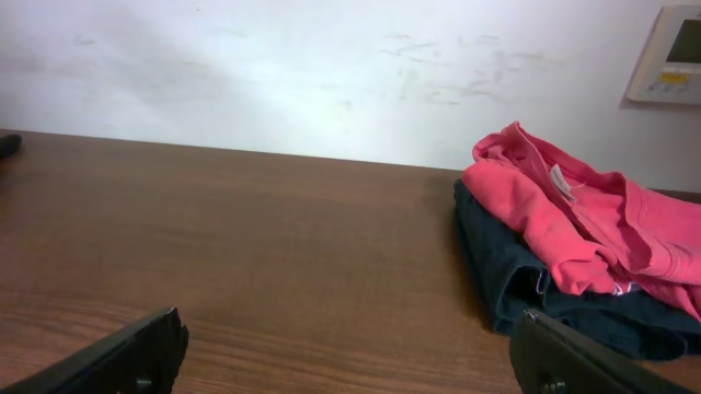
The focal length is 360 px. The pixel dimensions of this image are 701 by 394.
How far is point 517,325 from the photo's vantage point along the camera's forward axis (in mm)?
94

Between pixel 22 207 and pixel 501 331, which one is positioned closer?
pixel 501 331

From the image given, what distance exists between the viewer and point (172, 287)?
13.57 inches

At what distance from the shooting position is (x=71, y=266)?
364mm

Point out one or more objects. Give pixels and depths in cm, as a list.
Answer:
- control panel [668, 54]: 49.7 cm

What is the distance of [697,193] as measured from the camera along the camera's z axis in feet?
1.94

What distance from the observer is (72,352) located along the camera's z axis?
279 millimetres

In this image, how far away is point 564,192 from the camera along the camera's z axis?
1.101 feet

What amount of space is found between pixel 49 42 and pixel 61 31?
0.115ft

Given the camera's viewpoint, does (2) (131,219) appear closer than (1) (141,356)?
No

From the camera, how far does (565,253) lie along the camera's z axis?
0.29 metres

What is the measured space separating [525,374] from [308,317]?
0.25m

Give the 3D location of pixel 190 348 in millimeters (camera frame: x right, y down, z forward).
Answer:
(-128, 124, 287)

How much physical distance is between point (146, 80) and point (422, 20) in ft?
1.56

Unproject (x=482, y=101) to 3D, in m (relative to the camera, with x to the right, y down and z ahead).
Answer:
(0.215, -0.151, 0.563)

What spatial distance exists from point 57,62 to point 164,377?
76.5cm

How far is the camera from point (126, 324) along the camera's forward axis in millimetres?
304

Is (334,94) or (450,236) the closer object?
(450,236)
